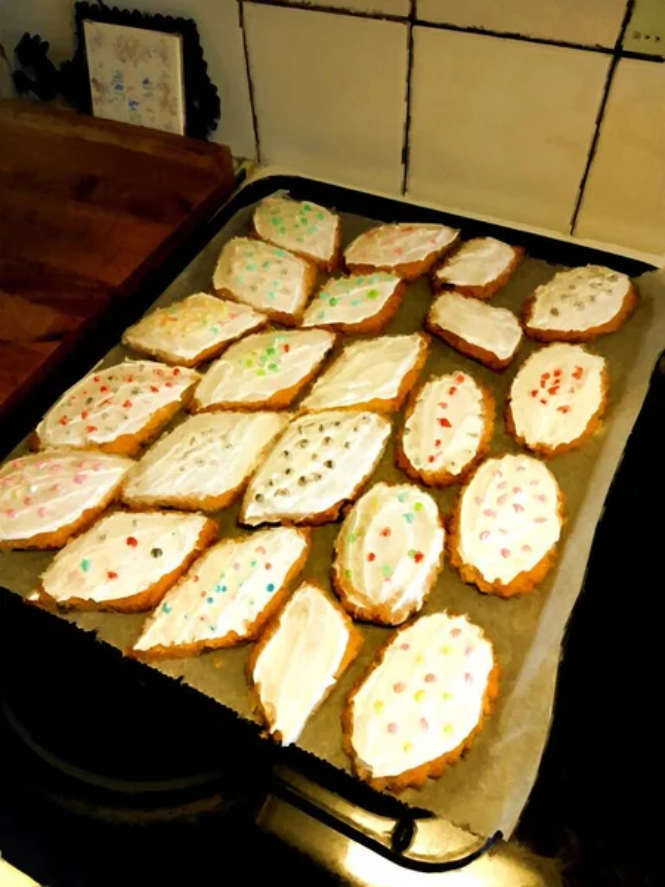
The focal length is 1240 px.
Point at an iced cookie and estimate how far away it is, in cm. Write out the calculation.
Position in the image: (124, 561)
Edges: (28, 599), (216, 525)
Size in the image = √((216 − 28)² + (599 − 525)²) = 202 px
Actual size ≈ 9.4 cm
Distance = focal length × actual size ÷ size in the image = 1240 × 9.4 ÷ 202 = 57.7 cm
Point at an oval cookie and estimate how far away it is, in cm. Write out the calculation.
Position in the image: (420, 701)
Edges: (367, 779), (473, 624)
Size in the image = √((473 − 367)² + (779 − 624)²) = 188 px
Actual size ≈ 8.0 cm
Distance = focal length × actual size ÷ size in the image = 1240 × 8.0 ÷ 188 = 52.8 cm
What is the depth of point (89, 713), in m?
0.61
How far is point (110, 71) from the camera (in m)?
0.73
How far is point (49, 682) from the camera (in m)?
0.63
